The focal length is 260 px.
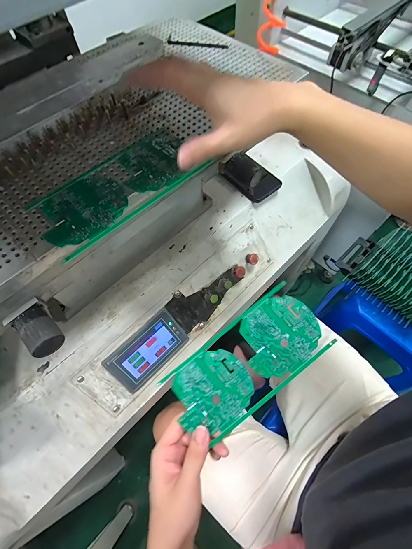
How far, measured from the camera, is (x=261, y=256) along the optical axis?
573mm

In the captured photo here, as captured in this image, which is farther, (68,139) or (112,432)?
(112,432)

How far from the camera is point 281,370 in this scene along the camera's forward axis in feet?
1.022

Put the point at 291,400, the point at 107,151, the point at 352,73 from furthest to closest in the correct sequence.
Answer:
the point at 352,73, the point at 291,400, the point at 107,151

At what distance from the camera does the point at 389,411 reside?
1.060ft

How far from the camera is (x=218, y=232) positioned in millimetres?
514

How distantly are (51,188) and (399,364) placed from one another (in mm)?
945

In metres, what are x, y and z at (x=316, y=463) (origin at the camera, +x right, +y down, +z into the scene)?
(0.205, 0.351, 0.489)

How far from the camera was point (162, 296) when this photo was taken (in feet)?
1.537

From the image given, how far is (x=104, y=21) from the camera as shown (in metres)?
1.712

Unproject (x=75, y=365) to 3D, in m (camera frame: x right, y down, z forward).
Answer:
(-0.208, 0.146, 0.420)

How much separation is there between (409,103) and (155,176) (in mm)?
692

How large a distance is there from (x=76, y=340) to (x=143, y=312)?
0.113 metres

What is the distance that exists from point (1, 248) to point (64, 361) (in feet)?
0.693

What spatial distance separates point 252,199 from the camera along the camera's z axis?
53.2 cm

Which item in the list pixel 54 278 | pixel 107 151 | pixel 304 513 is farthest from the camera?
pixel 304 513

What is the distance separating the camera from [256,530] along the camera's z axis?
0.509 meters

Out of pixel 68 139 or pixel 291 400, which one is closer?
pixel 68 139

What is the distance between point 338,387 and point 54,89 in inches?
28.50

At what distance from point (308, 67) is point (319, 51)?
4.3cm

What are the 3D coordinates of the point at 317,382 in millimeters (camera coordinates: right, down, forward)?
(243, 235, 572)

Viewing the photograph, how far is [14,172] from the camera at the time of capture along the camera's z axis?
0.321 metres
